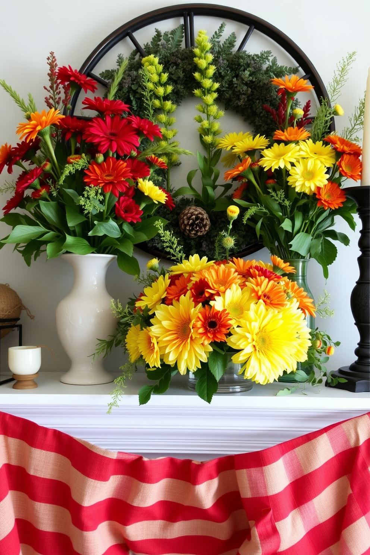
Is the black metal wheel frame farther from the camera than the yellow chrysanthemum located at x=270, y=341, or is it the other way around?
the black metal wheel frame
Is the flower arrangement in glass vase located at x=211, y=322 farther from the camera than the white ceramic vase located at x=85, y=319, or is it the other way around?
the white ceramic vase
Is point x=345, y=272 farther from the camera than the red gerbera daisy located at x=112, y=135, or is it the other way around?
point x=345, y=272
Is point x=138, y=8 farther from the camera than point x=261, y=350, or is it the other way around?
point x=138, y=8
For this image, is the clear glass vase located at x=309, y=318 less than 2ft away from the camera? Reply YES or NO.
NO
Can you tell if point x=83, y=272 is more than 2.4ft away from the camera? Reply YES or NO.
YES
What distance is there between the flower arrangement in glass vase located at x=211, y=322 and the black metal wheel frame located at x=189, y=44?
2.3ft
